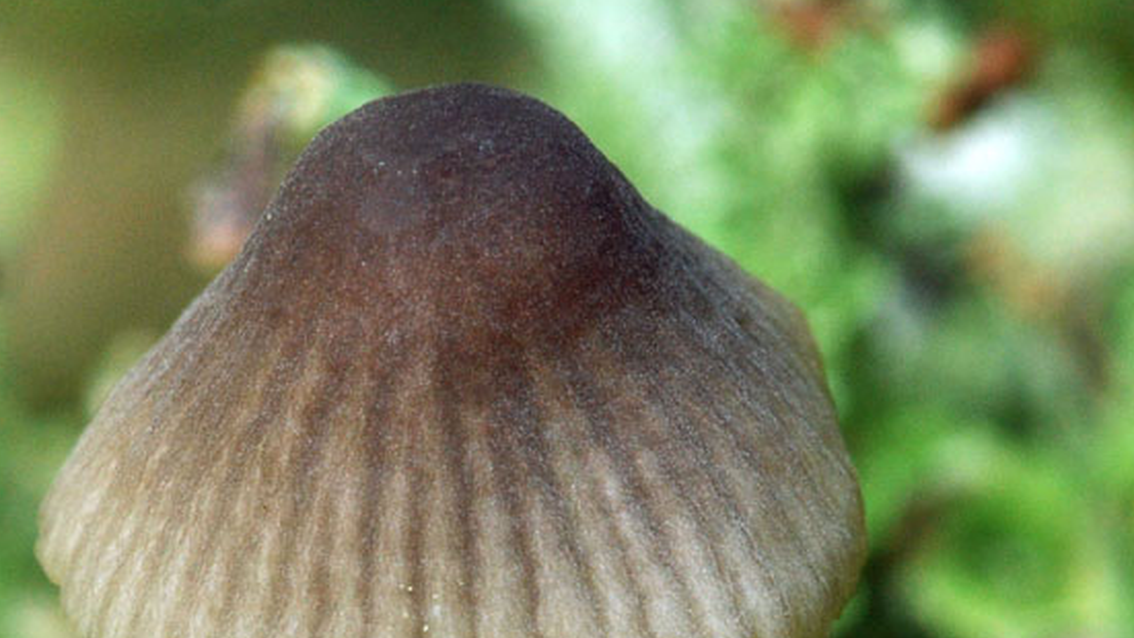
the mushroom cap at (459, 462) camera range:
5 cm.
